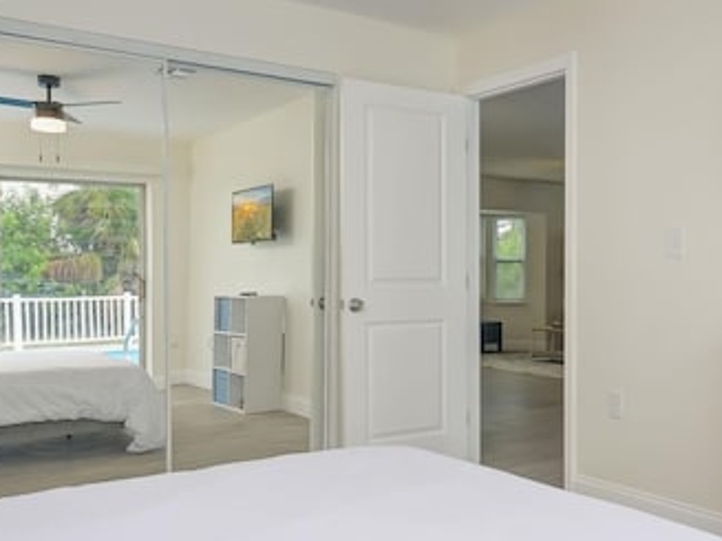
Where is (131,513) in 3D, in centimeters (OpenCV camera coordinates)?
(-50, 54, 179)

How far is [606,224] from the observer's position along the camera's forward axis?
384cm

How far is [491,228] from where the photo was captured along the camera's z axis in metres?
11.5

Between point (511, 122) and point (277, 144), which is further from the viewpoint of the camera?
point (511, 122)

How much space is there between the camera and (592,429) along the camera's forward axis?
3.89 metres

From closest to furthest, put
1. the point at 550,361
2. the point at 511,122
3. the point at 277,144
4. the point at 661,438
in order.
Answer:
the point at 661,438
the point at 277,144
the point at 511,122
the point at 550,361

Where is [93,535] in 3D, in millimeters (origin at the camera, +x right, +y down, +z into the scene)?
(-535, 535, 1648)

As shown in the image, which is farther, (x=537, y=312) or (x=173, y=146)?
(x=537, y=312)

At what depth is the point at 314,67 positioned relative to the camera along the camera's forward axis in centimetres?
438

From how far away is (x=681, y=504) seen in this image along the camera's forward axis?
3.44 m

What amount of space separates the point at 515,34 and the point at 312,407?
2.38 meters

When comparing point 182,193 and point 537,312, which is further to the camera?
point 537,312

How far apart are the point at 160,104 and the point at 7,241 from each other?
3.16 feet

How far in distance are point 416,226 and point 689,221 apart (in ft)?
5.26

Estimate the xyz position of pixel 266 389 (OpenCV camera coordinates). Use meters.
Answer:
(-0.51, 0.66, 4.43)

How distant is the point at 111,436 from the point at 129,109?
1.60 m

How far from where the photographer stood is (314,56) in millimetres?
4373

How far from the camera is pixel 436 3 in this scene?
4.24 meters

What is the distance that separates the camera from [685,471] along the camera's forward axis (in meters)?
3.42

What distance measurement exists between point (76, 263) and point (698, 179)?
292cm

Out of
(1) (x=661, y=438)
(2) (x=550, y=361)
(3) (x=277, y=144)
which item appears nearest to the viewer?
(1) (x=661, y=438)

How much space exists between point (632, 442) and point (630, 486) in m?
0.21

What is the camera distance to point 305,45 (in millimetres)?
4346
